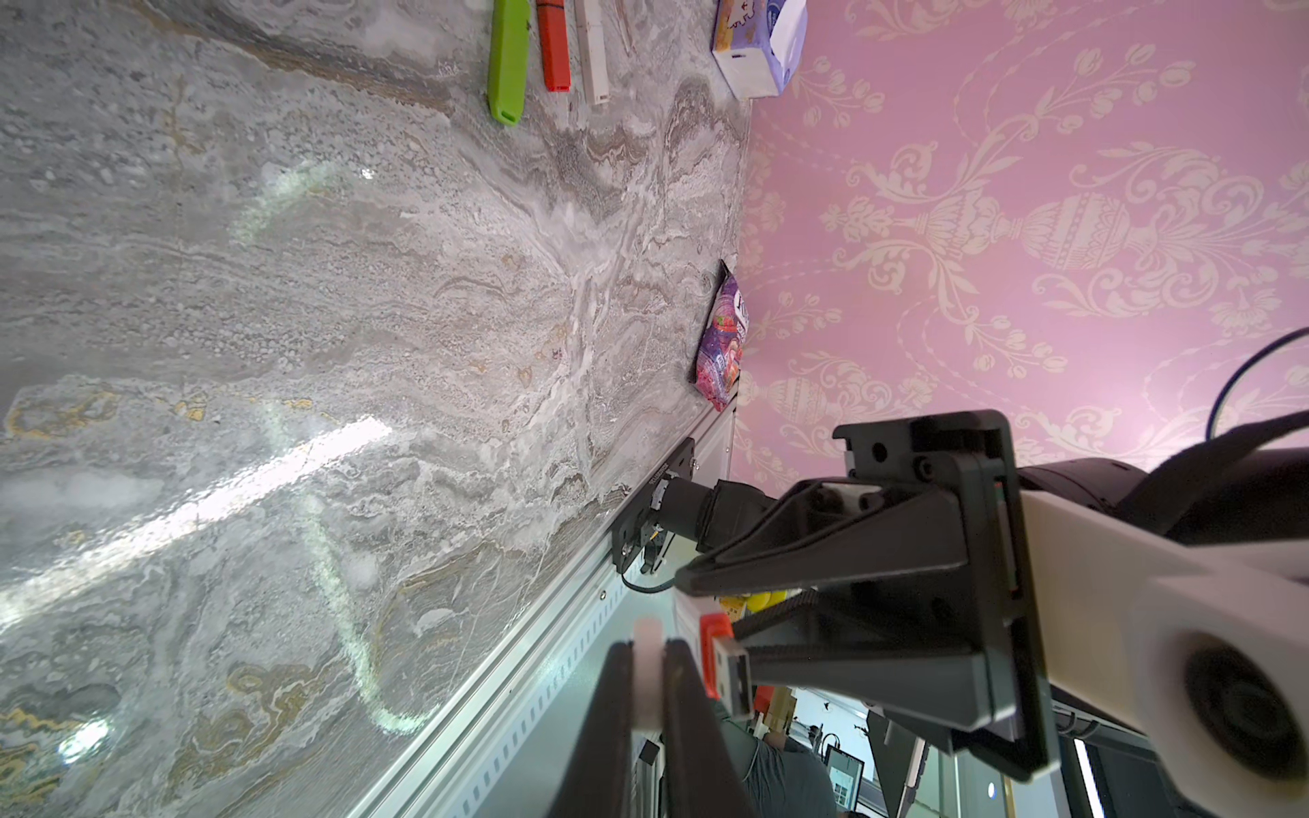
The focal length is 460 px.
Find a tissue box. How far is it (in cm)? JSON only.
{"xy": [761, 26], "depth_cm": 42.6}
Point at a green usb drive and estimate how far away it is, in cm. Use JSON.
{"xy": [515, 32], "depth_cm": 23.9}
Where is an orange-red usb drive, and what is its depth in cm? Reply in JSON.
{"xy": [556, 69], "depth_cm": 27.1}
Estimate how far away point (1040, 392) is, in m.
0.613
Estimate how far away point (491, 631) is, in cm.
34.3
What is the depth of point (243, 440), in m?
0.178
